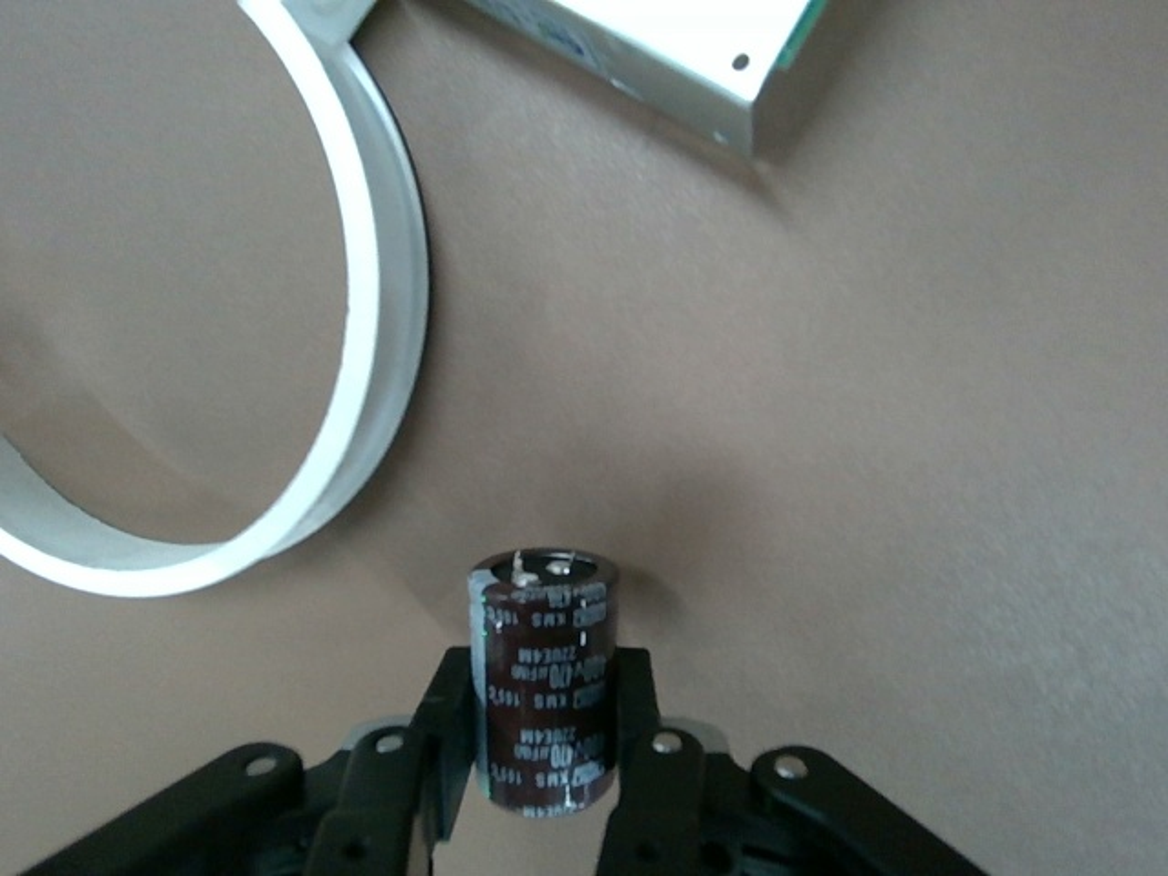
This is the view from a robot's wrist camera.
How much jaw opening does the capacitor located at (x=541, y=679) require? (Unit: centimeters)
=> about 2.7 cm
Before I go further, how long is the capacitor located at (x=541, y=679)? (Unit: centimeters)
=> about 5.3 cm
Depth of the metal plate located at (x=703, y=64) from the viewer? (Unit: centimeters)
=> about 11.5 cm
